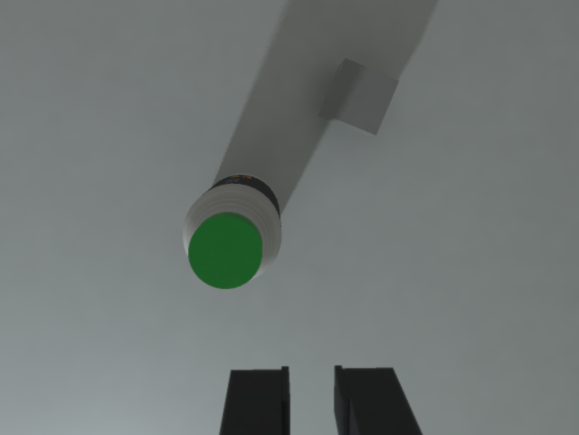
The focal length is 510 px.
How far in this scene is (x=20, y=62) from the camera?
31.0cm

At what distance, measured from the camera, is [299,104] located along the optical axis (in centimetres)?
32.0

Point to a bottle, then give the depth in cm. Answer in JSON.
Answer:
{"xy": [232, 231], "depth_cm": 20.6}

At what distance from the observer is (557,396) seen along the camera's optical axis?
1.171 feet

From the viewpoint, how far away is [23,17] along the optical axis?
0.306m

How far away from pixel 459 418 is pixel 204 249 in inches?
9.81

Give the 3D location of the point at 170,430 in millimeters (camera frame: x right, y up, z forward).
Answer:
(-82, -146, 351)

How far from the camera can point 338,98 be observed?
0.288 m

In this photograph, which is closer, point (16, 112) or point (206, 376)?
point (16, 112)

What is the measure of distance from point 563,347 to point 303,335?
0.179 metres

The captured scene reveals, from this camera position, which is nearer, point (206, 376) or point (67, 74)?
point (67, 74)

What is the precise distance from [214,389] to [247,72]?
0.687ft

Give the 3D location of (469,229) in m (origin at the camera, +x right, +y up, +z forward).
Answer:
(0.119, -0.008, 0.336)

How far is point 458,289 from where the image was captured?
342mm

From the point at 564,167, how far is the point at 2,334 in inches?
15.07

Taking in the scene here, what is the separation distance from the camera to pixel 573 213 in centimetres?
33.7

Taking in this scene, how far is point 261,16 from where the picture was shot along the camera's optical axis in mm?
311
